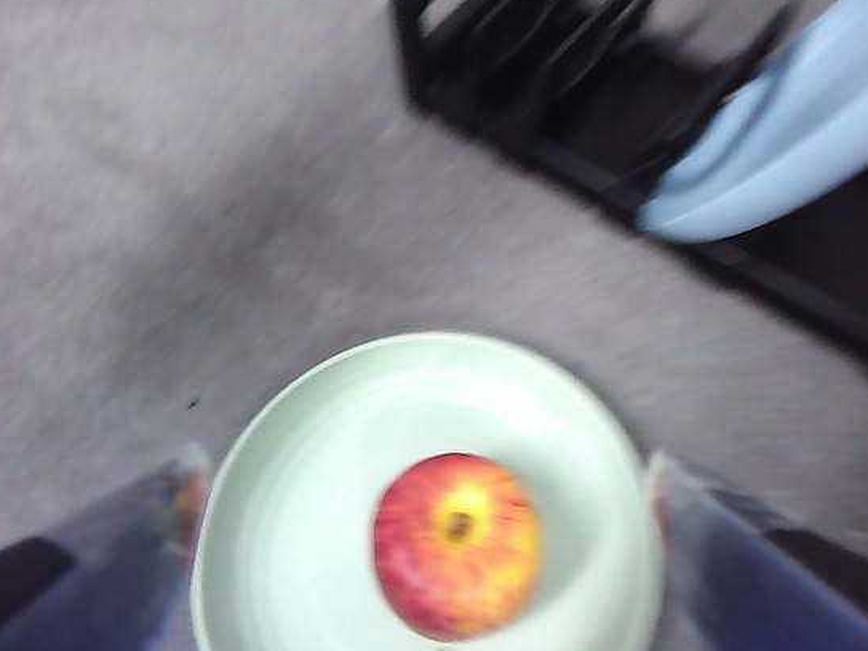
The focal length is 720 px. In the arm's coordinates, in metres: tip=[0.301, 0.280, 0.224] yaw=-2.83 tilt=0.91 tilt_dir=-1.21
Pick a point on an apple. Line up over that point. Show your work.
Apple: at (456, 527)
Spot straight below the gripper: (453, 609)
Gap right in the picture ≈ 0.001 m
Gap up in the picture ≈ 0.029 m
Picture right, in the arm's axes = (cos(yaw), sin(yaw)) = (cos(-2.83), sin(-2.83)) = (-0.952, -0.307)
Picture up, in the arm's axes = (-sin(yaw), cos(yaw)) = (0.307, -0.952)
Move = gap right * picture right + gap up * picture up = 0.001 * (-0.952, -0.307) + 0.029 * (0.307, -0.952) = (0.008, -0.028) m
Goal = tip + move = (0.301, 0.280) + (0.008, -0.028) = (0.309, 0.252) m
Length of the move = sqrt(0.008^2 + (-0.028)^2) = 0.029 m
Already lined up (within 0.02 m)? 0.029 >= 0.02, so no
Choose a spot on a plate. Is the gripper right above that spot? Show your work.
Plate: at (299, 637)
Spot straight below the gripper: (453, 609)
Gap right in the picture ≈ -0.069 m
Gap up in the picture ≈ -0.001 m
Picture right, in the arm's axes = (cos(yaw), sin(yaw)) = (cos(-2.83), sin(-2.83)) = (-0.952, -0.307)
Picture up, in the arm's axes = (-sin(yaw), cos(yaw)) = (0.307, -0.952)
Move = gap right * picture right + gap up * picture up = -0.069 * (-0.952, -0.307) + (-0.001) * (0.307, -0.952) = (0.065, 0.022) m
Goal = tip + move = (0.301, 0.280) + (0.065, 0.022) = (0.366, 0.302) m
Length of the move = sqrt(0.065^2 + 0.022^2) = 0.069 m
Lined up (within 0.02 m)? 0.069 >= 0.02, so no
